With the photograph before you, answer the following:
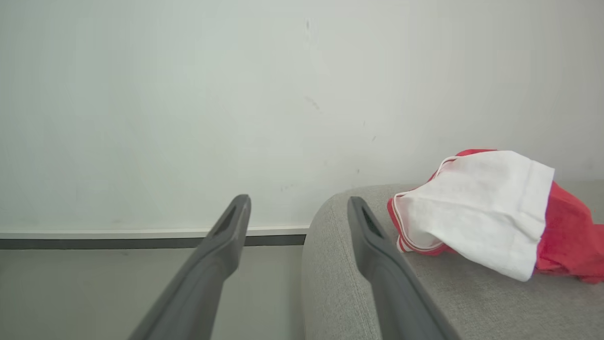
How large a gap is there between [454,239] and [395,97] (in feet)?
1.55

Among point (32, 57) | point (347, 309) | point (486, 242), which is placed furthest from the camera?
point (32, 57)

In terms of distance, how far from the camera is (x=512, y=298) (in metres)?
0.20

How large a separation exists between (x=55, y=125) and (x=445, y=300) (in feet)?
2.69

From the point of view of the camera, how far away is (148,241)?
71.7 cm

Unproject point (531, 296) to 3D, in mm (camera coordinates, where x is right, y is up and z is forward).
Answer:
(201, -110, 200)

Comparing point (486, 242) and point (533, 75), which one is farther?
point (533, 75)

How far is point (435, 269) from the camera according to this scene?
24.2cm

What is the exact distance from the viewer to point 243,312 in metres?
0.56

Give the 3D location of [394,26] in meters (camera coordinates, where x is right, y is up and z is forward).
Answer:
(0.191, 0.298, 0.529)

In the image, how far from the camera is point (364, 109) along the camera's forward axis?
23.67 inches

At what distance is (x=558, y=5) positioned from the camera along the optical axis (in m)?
0.52

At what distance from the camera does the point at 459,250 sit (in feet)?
0.61

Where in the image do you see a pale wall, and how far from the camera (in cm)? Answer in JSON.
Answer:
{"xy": [232, 86], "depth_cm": 56.2}

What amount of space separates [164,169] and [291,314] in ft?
1.57

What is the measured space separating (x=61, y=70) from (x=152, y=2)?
0.25 meters

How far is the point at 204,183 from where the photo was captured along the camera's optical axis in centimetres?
65.7

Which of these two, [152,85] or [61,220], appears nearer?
[152,85]
